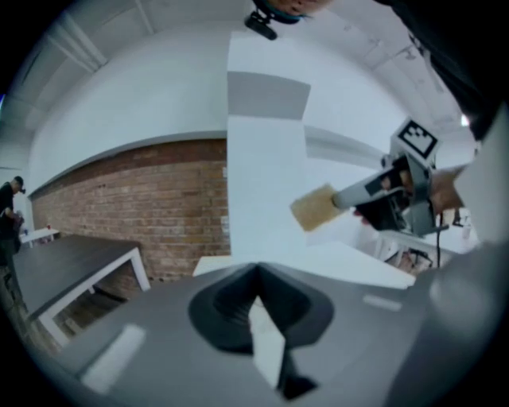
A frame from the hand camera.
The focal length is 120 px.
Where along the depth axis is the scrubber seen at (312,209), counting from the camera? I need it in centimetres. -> 17.9
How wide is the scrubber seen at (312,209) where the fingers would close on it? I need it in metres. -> 0.067
